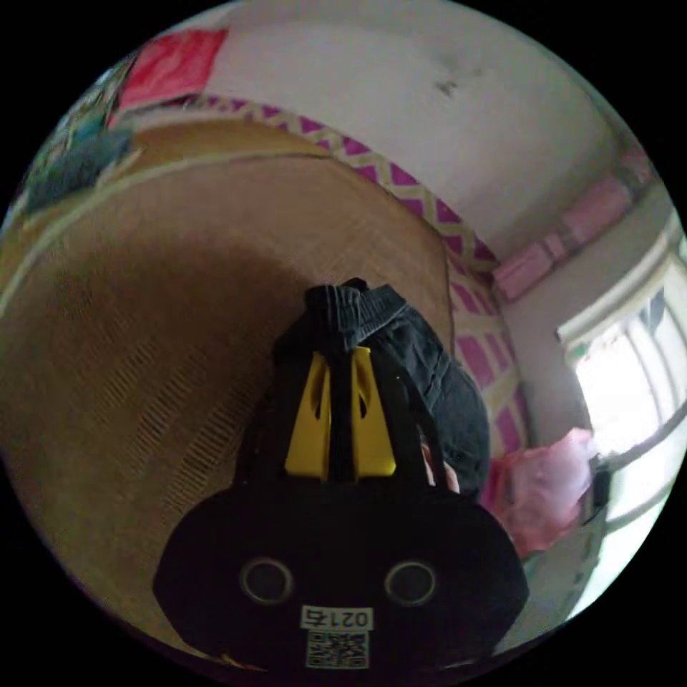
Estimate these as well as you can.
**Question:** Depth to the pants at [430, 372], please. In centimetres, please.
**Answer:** 41.1

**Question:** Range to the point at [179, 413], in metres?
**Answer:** 0.196

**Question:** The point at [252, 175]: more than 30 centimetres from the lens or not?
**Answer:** Yes

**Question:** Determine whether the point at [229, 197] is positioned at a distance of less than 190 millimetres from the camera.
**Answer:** No

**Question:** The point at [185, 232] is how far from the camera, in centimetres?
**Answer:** 32.7

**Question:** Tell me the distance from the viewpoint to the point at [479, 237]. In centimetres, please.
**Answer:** 134.7

